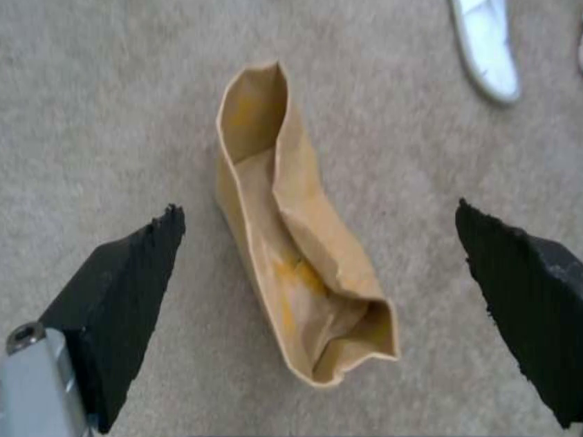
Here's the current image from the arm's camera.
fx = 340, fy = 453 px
Operator: Can you tell me whether the spot at <270, 32> or the spot at <509, 27> is closer to the camera? Reply in plain English.
Robot: It's the spot at <270, 32>.
Operator: What is the distance between the camera and the spot at <487, 117> (cm)? Reply in plain English.
Robot: Depth: 42.7 cm.
Operator: I'd like the distance from the camera to the spot at <43, 276>. Measure in cm. Reply in plain English.
Robot: Looks like 22.1 cm.
